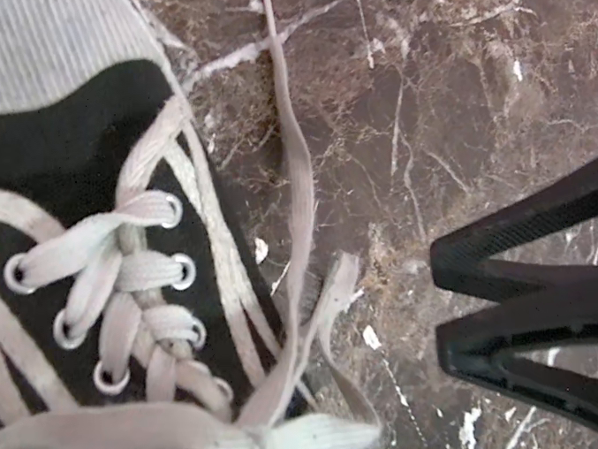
What's the z-distance of point x=450, y=269 from the camera? Answer in a sentence. From the lens, point x=450, y=269 is about 178 mm away.
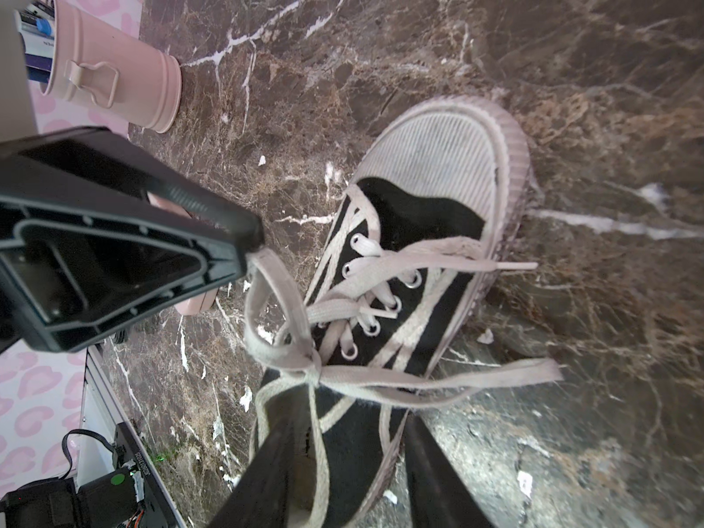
What's the z-distance of point x=517, y=38 from the camera? Answer in a sentence. From the lens, point x=517, y=38 is about 153 mm away.
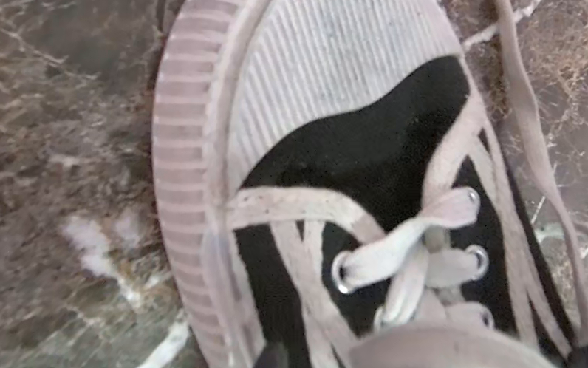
What's the z-distance of point x=239, y=168 from the camera? Answer in a sentence. From the lens, point x=239, y=168 is about 111 mm away.
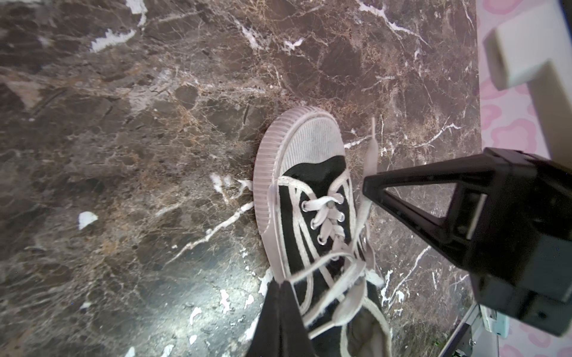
What's the z-distance of point x=471, y=103 from the camera? Answer in a sentence. From the lens, point x=471, y=103 is about 457 mm away.
